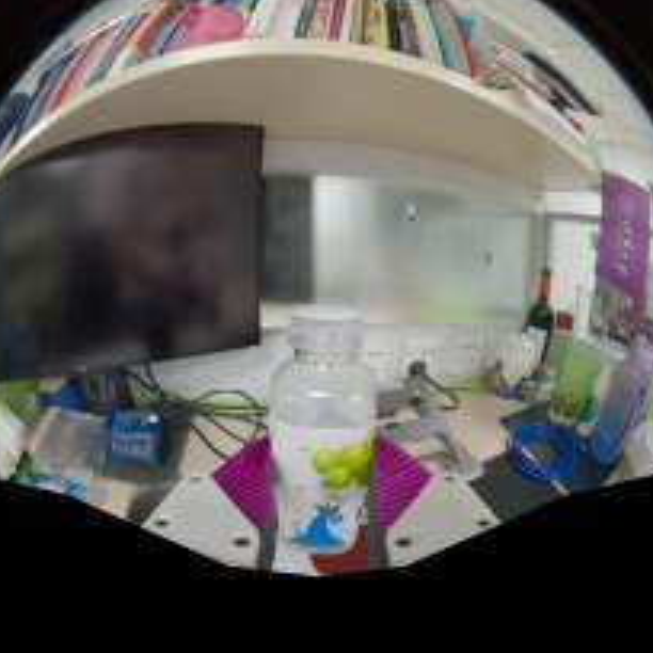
How far away does pixel column 500, row 251 sit from the point where this was shot (centimeters)? Number only. 50.2
Compute the depth of pixel column 398, row 334 in camera coordinates. (Unit: centimeters) Number only. 49.5
Which sits further from the lens, pixel column 513, row 443 or pixel column 264, row 398? pixel column 264, row 398
pixel column 222, row 446 vs pixel column 174, row 315, which is further away pixel column 222, row 446
